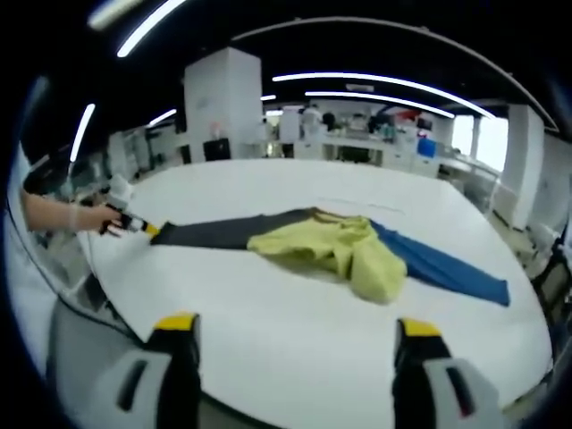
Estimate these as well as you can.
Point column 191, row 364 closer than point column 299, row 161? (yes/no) yes
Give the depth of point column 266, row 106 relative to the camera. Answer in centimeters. 515.5 centimetres
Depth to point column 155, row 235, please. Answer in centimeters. 41.7 centimetres
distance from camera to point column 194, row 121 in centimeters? 231.9 centimetres
